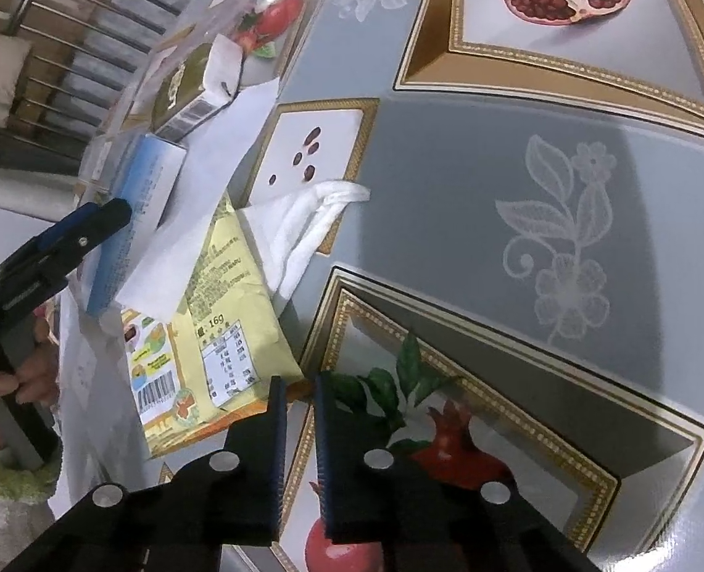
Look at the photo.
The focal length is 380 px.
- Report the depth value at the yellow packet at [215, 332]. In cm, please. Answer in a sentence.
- From the lens, the yellow packet at [215, 332] is about 15.0 cm away.
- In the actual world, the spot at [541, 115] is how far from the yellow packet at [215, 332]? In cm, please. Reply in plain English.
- Straight-line distance, the spot at [541, 115] to the yellow packet at [215, 332]: 14.7 cm.
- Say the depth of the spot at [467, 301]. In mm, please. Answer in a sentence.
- The camera is separated from the spot at [467, 301] by 107 mm.
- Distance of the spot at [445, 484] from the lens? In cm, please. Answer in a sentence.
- Measured from the camera, the spot at [445, 484] is 7.5 cm away.
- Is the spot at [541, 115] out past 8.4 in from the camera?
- no
